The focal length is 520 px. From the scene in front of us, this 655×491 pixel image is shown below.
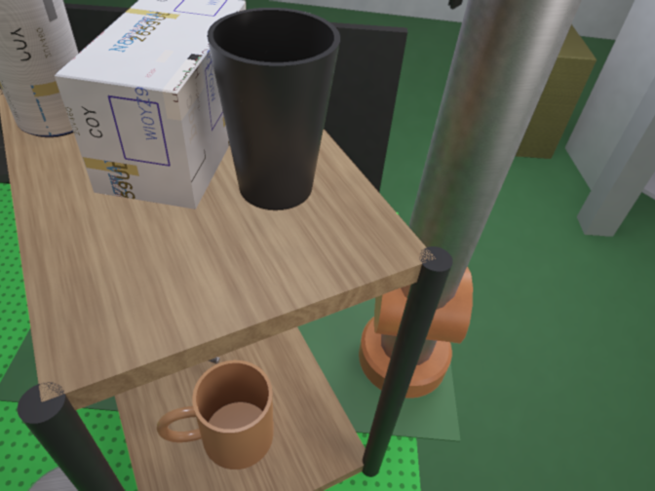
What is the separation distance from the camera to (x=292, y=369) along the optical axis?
0.58 m

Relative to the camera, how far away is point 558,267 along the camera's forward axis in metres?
1.58

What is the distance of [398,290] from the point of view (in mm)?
497

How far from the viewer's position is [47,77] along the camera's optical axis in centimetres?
32.7

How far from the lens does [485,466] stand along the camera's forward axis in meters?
1.14

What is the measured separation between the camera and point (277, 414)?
539 millimetres

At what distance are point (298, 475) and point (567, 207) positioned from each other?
1.57 m

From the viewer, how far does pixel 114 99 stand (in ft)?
0.88

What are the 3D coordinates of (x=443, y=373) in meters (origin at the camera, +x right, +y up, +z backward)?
(0.126, -0.140, -0.569)

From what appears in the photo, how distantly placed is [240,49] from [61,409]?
20.6cm

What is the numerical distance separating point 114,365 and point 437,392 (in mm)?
428

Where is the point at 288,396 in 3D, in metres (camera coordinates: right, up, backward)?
(-0.041, -0.163, -0.554)

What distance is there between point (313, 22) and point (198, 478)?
0.42m

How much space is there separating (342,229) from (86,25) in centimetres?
84.6

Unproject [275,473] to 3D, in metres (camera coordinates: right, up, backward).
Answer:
(-0.050, -0.220, -0.497)

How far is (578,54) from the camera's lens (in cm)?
170.0

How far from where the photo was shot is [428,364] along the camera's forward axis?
57.2 cm

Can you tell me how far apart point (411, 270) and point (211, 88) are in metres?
0.16
